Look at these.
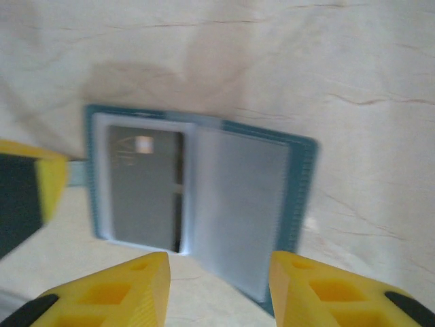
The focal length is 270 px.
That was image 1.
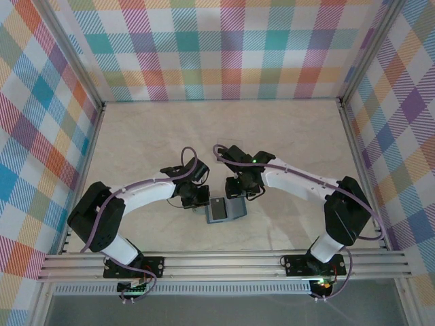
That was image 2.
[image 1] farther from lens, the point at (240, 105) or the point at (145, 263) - the point at (240, 105)
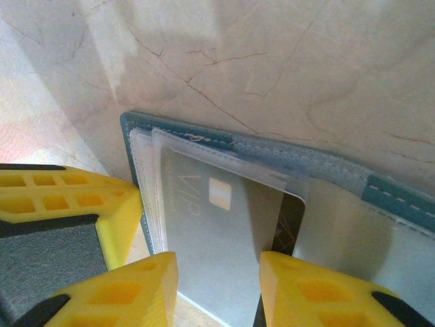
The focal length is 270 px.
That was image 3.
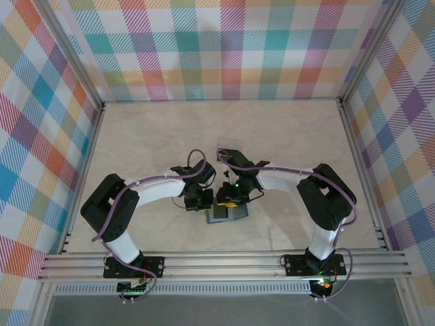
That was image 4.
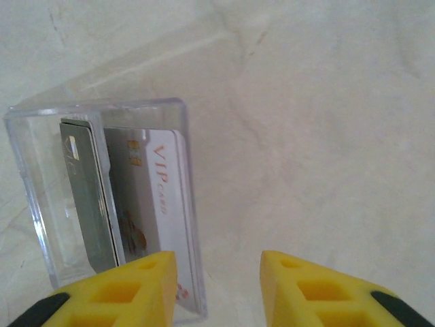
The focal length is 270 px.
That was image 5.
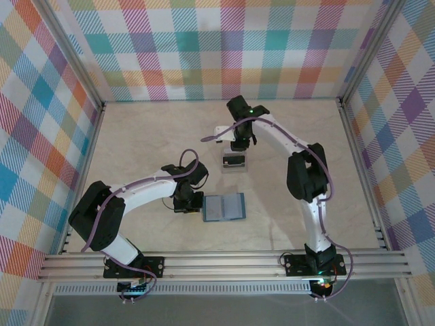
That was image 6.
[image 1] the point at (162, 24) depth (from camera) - 15.8 cm
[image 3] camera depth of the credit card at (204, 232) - 11.1 cm
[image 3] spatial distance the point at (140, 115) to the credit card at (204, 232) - 5.5 cm
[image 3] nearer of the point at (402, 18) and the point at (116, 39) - the point at (402, 18)
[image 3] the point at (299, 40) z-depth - 6.7 cm
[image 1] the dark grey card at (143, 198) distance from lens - 17.9 cm
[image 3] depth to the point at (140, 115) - 11.2 cm
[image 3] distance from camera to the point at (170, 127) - 10.3 cm
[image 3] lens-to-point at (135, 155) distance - 12.1 cm
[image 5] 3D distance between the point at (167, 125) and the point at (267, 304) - 11.3 cm
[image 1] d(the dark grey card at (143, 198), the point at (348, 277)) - 13.7 cm
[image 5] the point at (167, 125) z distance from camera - 16.1 cm
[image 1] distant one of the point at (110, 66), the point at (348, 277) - the point at (110, 66)
